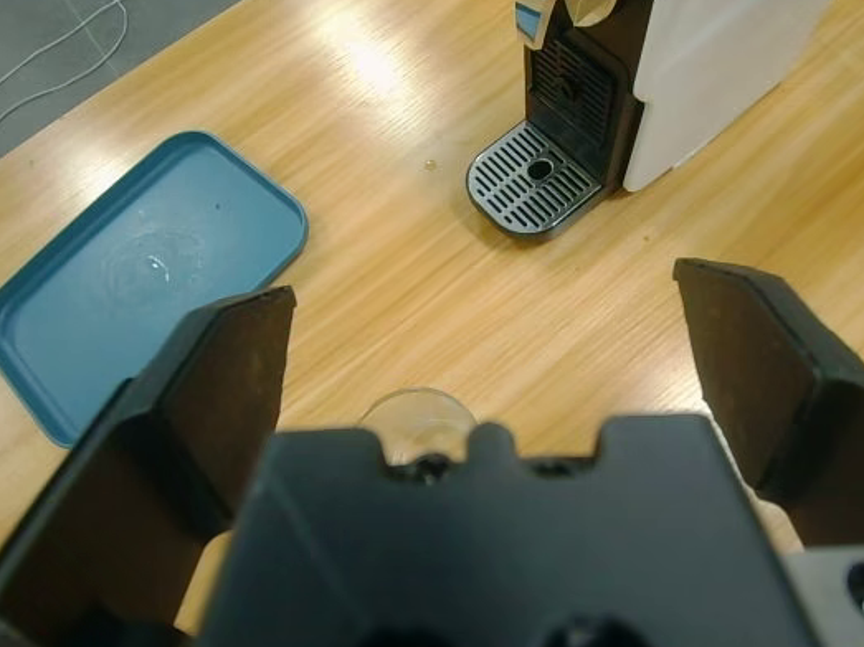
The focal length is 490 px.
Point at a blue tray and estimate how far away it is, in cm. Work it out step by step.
Pixel: (192, 230)
Endpoints: (8, 382), (260, 175)
Size in the image = √((260 - 8)² + (382 - 175)²) = 326 px
Physical size ≈ 24.2 cm
Distance from the camera = focal length · physical size / size in the image = 490 · 24.2 / 326 = 36.4 cm
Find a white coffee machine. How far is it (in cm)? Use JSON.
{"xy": [669, 10], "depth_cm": 21.9}
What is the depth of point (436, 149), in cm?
40.2
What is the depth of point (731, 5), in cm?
24.8
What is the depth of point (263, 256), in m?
0.38
